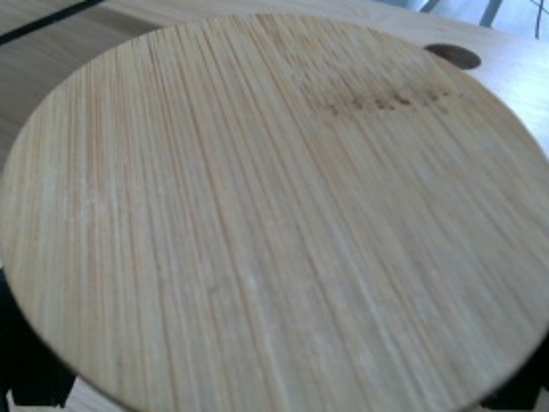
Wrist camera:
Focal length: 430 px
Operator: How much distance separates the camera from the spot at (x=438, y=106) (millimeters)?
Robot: 91 millimeters
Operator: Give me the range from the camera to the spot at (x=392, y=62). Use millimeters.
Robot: 100 millimeters
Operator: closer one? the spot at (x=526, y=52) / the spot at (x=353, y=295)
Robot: the spot at (x=353, y=295)
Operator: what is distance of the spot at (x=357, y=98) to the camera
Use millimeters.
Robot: 91 millimeters
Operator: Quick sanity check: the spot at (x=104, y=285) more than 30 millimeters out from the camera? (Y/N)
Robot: Y
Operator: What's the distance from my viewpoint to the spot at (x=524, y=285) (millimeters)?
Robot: 67 millimeters
